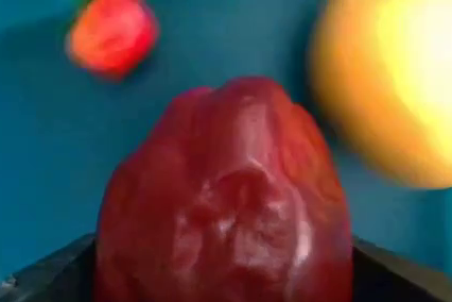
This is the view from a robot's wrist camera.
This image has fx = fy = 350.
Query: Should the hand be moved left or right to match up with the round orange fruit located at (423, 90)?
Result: right
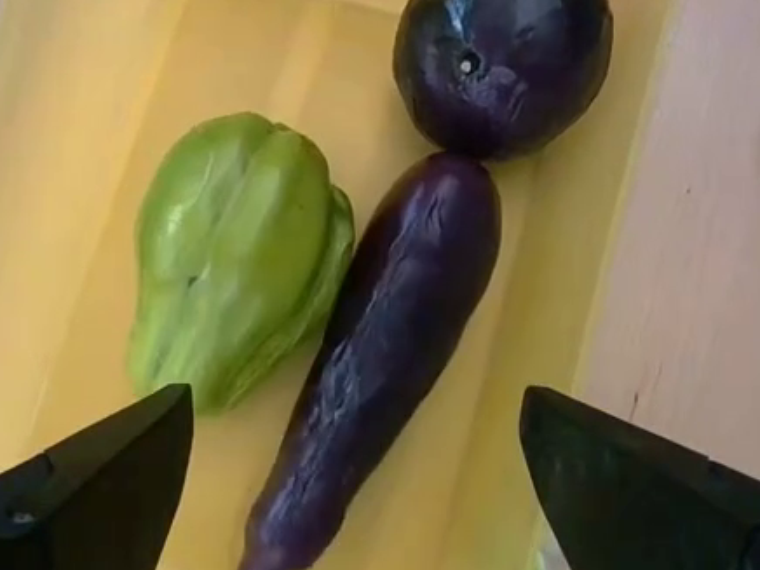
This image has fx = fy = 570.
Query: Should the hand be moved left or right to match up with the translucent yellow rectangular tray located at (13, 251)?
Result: left
